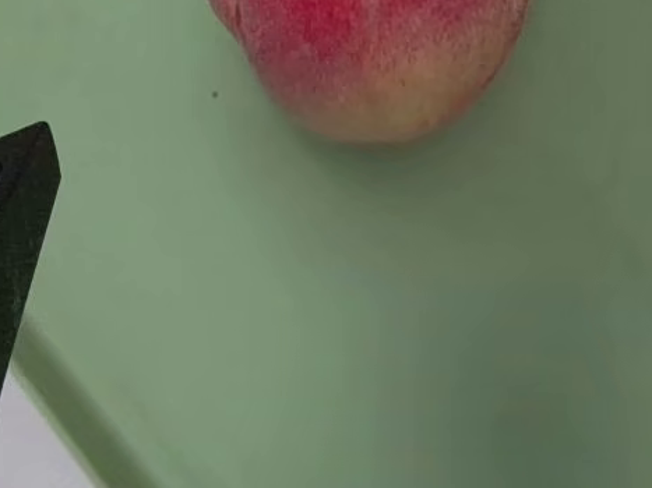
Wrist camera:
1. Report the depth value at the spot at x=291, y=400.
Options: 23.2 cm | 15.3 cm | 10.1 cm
23.2 cm
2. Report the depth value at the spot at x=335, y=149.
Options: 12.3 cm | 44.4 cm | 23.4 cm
23.4 cm
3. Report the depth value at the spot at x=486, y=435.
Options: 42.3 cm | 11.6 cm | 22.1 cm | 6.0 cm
22.1 cm
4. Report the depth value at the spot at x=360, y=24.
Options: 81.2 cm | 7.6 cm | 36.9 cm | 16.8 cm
16.8 cm
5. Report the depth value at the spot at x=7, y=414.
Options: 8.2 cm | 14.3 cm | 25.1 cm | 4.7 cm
25.1 cm
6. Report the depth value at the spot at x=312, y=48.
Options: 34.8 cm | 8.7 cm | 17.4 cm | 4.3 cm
17.4 cm
